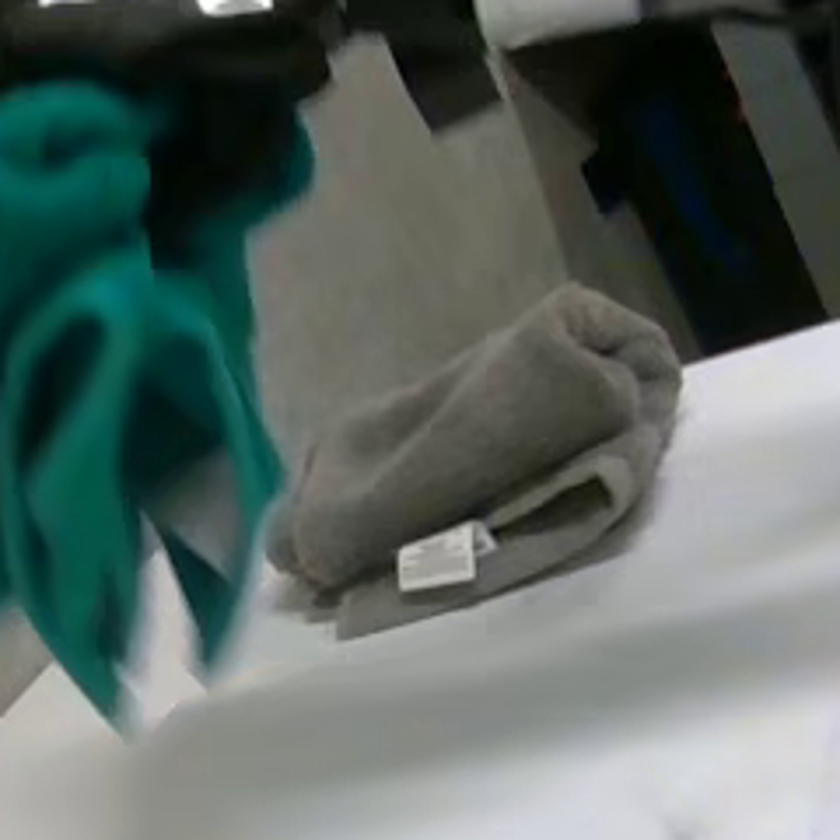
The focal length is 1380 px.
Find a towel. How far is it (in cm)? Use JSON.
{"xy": [537, 435], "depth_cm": 63.7}
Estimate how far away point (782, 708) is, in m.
0.47
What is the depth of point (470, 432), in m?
0.66
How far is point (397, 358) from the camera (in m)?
1.37
